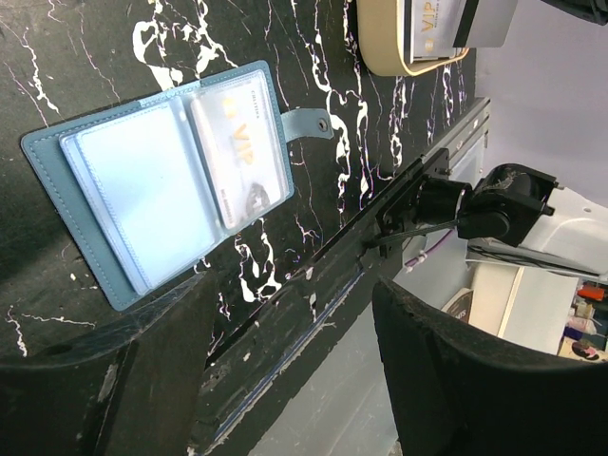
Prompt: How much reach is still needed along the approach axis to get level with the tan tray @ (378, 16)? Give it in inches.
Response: approximately 9.7 inches

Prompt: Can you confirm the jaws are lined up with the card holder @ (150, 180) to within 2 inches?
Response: no

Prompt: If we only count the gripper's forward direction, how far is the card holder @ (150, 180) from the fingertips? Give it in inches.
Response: approximately 2.8 inches

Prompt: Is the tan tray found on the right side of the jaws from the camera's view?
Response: yes

